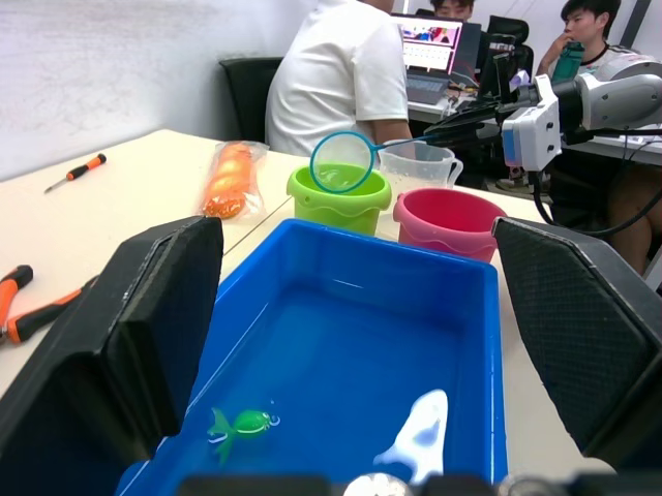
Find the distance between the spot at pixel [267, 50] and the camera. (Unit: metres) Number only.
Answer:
1.110
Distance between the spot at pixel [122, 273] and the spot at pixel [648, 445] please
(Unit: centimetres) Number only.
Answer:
8.4
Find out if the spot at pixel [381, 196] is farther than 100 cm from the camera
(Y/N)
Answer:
N
